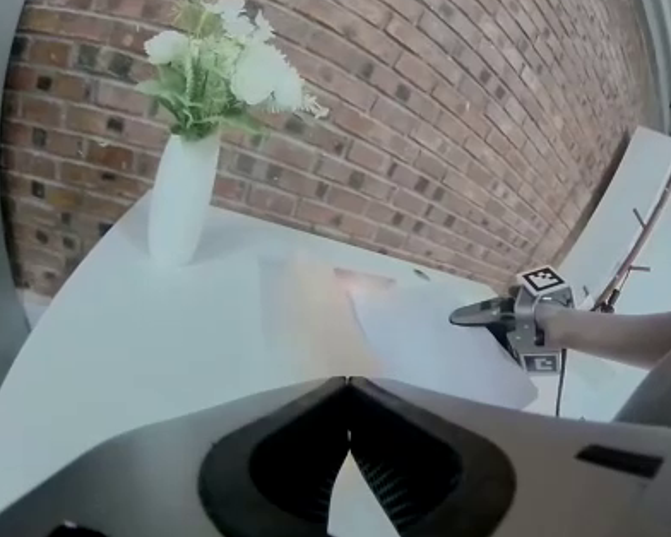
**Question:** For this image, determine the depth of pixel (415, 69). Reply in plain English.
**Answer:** Its depth is about 48.9 centimeters.

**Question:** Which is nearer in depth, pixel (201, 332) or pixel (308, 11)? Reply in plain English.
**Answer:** Pixel (201, 332), it seems.

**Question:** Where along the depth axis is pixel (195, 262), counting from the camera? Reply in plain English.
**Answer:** Around 37.2 centimeters.

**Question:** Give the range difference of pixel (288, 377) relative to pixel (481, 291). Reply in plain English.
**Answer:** Estimated -63.6 centimeters.

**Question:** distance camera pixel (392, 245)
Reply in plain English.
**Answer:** Roughly 78.0 centimeters.

